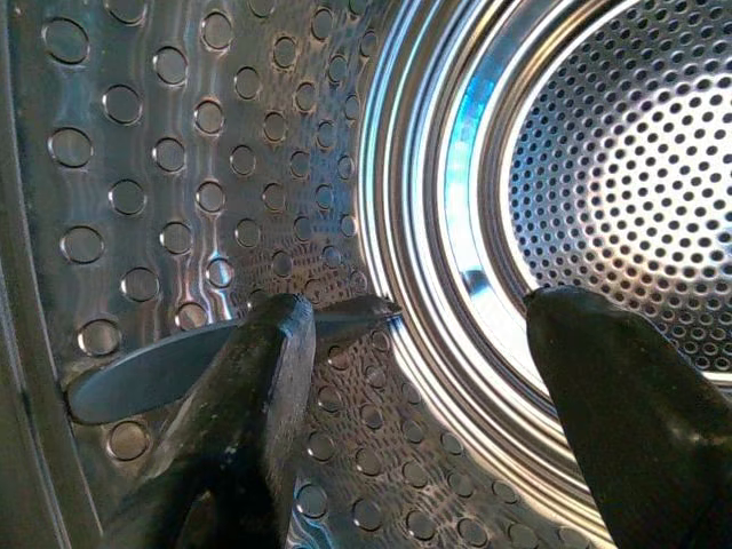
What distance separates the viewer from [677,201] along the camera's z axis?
1.320 ft

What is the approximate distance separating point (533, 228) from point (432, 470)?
26.1 cm

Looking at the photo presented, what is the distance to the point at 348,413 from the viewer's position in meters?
0.374

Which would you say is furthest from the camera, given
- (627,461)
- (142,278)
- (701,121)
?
(701,121)

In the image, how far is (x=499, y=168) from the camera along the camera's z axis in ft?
1.557

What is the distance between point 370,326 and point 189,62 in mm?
262

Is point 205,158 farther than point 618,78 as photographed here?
No

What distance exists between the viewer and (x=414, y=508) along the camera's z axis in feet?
1.132

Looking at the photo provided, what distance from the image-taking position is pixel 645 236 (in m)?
0.420

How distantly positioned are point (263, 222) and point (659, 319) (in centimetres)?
36.1

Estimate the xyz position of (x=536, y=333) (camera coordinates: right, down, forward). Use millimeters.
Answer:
(35, 13, 95)

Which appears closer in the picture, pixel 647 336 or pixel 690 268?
pixel 647 336

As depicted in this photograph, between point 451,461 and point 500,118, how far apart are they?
1.076ft

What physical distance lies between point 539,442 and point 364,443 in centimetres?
15.3

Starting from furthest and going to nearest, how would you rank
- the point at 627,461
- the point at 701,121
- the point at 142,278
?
the point at 701,121
the point at 142,278
the point at 627,461

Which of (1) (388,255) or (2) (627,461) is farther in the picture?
(1) (388,255)

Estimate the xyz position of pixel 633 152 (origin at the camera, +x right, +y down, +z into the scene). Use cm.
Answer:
(23.9, -10.6, 41.6)

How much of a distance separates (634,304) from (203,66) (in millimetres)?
419

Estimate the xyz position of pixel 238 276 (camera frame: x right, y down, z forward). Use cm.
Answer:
(-9.0, 0.5, 32.0)

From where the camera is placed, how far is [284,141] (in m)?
0.371

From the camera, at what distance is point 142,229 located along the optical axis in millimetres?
253

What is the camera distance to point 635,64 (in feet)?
1.319

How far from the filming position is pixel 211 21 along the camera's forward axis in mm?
270
